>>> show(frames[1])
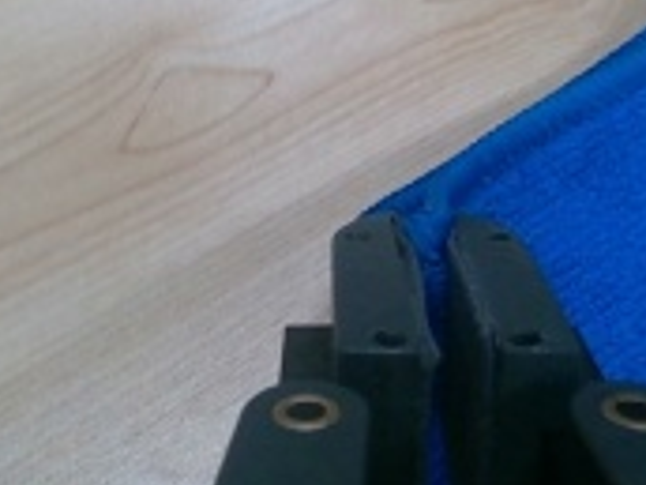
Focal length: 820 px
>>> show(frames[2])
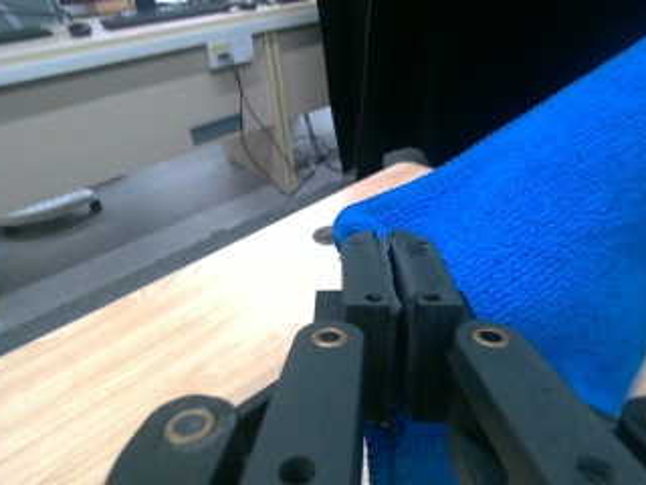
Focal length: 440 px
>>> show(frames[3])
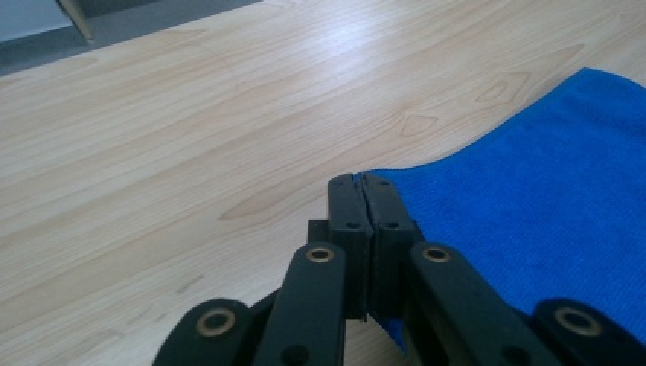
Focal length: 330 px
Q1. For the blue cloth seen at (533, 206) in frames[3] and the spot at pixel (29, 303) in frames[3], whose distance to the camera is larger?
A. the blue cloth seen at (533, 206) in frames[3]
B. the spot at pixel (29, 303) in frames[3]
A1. A.

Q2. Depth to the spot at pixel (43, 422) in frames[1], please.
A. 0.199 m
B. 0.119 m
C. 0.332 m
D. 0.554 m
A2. B.

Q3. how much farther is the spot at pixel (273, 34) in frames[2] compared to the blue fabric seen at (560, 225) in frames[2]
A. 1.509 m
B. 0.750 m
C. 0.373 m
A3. A.

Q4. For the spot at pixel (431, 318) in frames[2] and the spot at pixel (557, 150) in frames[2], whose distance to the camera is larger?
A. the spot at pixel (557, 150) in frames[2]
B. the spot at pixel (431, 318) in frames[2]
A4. A.

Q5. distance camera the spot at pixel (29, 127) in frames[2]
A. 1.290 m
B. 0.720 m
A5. A.

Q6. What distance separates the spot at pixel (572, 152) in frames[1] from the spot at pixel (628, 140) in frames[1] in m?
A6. 0.011 m

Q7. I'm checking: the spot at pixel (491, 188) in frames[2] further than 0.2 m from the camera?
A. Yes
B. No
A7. B.

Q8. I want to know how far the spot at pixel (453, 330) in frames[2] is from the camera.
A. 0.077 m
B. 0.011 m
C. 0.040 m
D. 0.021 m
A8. A.

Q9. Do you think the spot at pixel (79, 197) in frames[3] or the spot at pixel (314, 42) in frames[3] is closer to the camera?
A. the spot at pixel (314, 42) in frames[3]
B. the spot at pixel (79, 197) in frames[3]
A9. B.

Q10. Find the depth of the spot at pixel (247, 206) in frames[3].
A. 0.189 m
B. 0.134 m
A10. A.

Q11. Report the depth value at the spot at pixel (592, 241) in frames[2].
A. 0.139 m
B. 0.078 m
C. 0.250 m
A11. A.

